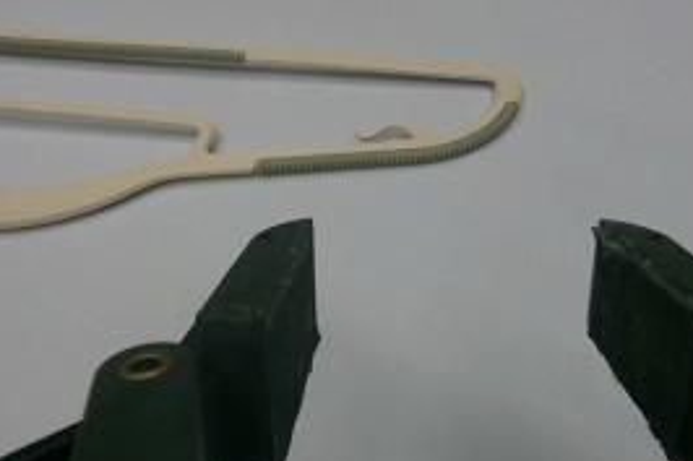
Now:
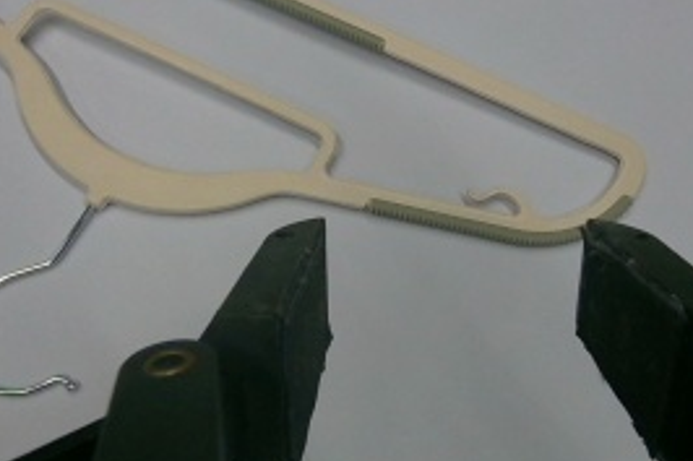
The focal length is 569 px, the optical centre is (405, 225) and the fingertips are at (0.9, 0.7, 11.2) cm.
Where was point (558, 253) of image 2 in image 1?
[465, 161]
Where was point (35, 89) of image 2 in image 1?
out of view
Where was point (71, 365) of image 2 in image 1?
out of view
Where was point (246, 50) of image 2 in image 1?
[110, 91]
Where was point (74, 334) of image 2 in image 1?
out of view
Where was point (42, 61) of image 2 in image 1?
out of view
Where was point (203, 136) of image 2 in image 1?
[73, 158]
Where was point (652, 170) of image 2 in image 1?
[527, 82]
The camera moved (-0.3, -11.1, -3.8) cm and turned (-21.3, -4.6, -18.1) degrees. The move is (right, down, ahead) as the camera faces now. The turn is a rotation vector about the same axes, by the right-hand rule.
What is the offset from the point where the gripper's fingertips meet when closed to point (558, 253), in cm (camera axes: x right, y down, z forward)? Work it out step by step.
Match in image 1: (465, 161)
Lens distortion: small
With the camera's turn undone = (465, 161) rotated by (21.3, 4.6, 18.1) degrees = (577, -39)
Parallax in y = -39 - 253 = -292 px
Pixels from centre = -39 - 225 = -264 px
Depth = (focal length * move down - pixels from centre * move ahead) / parallax = (569 * (-11.1) - (-264) * (-3.8)) / (-292) = (-6315.9 - 1003.2) / (-292) = -7319.1 / (-292) = 25.1 cm
Right of the camera = (x - centre x) * depth / focal length = (558 - 405) * 25.1 / 569 = 6.7 cm
Down from the camera = (y - centre y) * depth / focal length = (253 - 225) * 25.1 / 569 = 1.2 cm
From the fingertips = (right, down, depth) - fingertips = (6.7, 1.2, 25.1) - (0.9, 0.7, 11.2) = (5.8, 0.5, 13.9) cm
Between the fingers? no
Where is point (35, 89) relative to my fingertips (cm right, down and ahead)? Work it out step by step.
Match in image 1: out of view, so can't triangulate
Depth: about 24.4 cm
Right of the camera: about -16.1 cm
Down from the camera: about -5.9 cm
From the fingertips = (right, down, depth) - fingertips = (-16.1, -5.9, 24.4) - (0.9, 0.7, 11.2) = (-17.0, -6.6, 13.2) cm
Between the fingers? no
